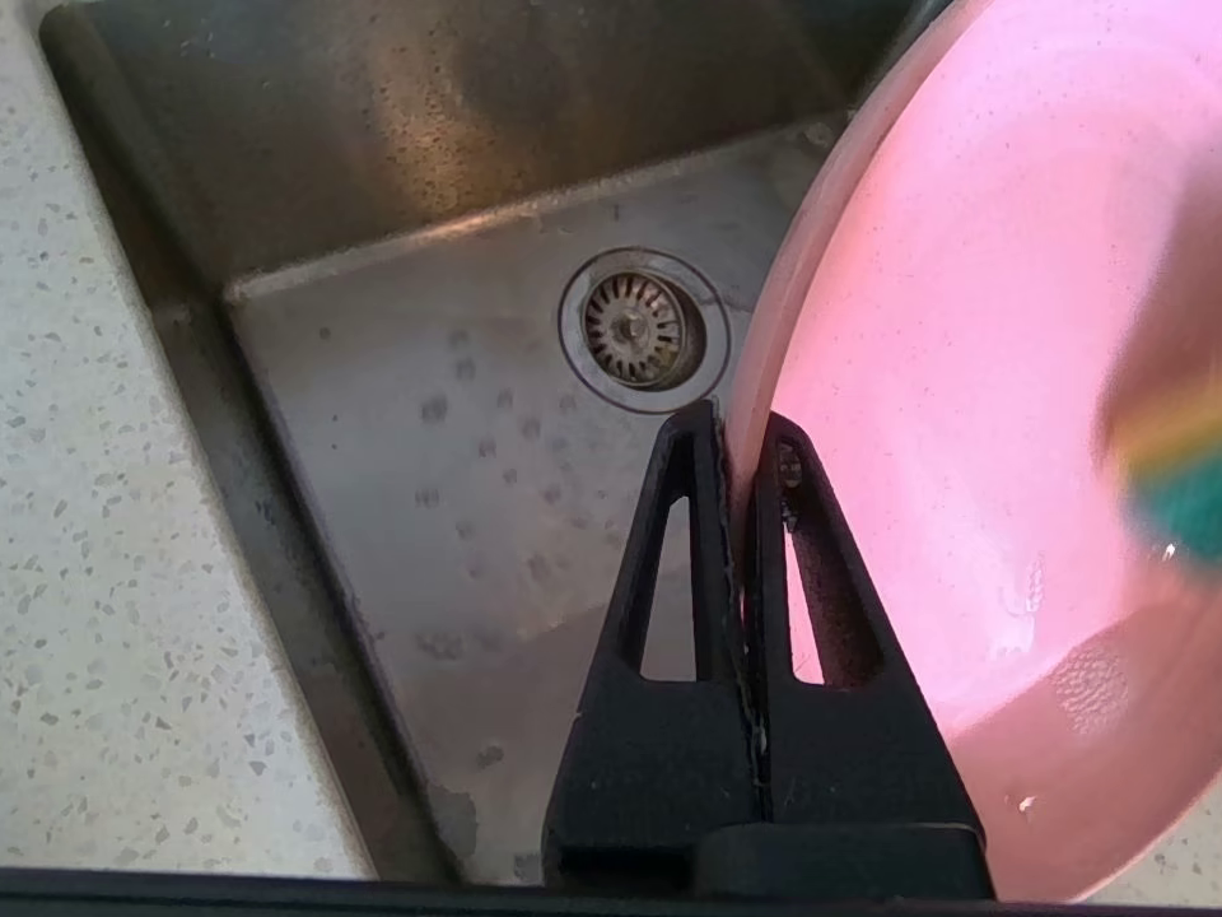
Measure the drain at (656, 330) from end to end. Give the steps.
Physical span ≈ 11.4 cm
Edge pixels: (560, 330), (727, 330)
Span in pixels = 727 − 560 = 167 px
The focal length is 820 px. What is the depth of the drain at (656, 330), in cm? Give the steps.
Depth = focal length × physical span ÷ span in pixels = 820 × 11.4 ÷ 167 = 56.0 cm
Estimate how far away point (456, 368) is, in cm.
50.0
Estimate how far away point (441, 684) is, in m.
0.463
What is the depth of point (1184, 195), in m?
0.190
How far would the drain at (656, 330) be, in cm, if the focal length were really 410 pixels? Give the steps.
Depth = focal length × physical span ÷ span in pixels = 410 × 11.4 ÷ 167 = 28.0 cm
